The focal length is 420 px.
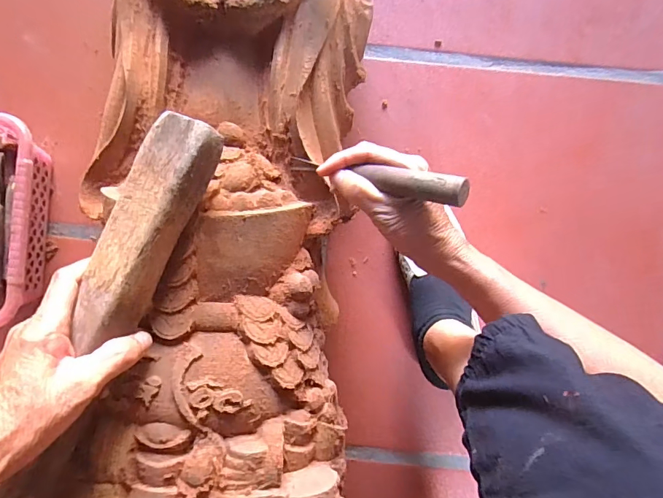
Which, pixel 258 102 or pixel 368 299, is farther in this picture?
pixel 368 299

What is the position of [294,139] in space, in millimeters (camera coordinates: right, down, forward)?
(-35, -102, 394)

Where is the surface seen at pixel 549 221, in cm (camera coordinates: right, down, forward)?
(28.3, -3.6, 54.4)

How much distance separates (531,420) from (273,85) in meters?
0.341

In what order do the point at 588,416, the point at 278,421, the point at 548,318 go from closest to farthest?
the point at 588,416
the point at 548,318
the point at 278,421

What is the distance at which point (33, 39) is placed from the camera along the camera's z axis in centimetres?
56.8

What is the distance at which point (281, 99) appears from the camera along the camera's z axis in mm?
397

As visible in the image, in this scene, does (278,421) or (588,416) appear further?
(278,421)

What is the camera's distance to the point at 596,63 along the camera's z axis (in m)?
0.560

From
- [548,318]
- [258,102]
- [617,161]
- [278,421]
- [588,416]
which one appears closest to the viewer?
[588,416]

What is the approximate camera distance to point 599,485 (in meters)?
0.154

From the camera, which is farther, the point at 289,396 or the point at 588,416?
the point at 289,396

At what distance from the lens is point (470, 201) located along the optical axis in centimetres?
55.1

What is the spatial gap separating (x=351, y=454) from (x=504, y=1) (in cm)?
62.3

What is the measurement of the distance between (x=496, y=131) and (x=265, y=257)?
364mm

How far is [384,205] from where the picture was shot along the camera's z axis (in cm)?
33.7

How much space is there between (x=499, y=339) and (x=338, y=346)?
11.60 inches

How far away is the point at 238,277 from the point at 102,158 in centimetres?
17.7

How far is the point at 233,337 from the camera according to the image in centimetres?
35.6

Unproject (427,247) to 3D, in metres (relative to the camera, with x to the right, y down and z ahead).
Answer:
(0.077, -0.002, 0.338)

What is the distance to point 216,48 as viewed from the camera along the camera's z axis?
0.412 meters

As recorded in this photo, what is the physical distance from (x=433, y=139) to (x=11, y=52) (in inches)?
22.31

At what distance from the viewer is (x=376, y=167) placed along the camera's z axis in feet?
1.106
